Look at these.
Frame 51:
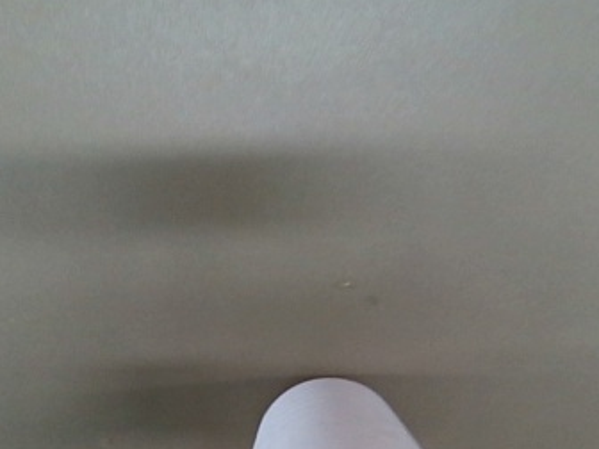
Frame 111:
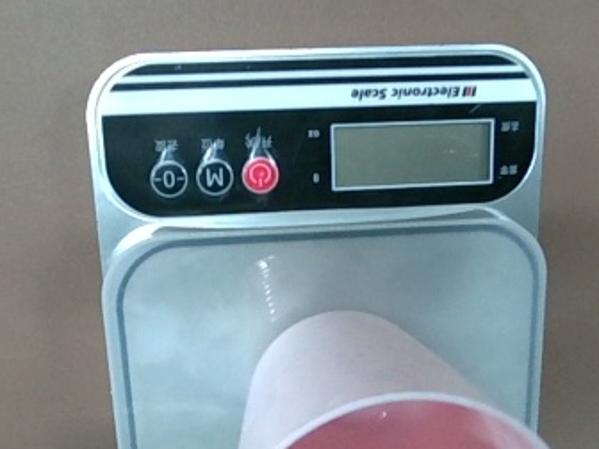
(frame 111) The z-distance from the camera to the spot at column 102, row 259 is 8.9 inches.
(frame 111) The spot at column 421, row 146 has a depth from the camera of 9.2 inches.
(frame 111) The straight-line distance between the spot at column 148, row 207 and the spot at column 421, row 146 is 3.6 inches.
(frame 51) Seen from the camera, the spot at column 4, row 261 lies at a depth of 9.8 inches.
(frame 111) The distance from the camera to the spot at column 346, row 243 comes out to 9.0 inches.
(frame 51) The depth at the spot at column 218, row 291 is 10.2 inches.
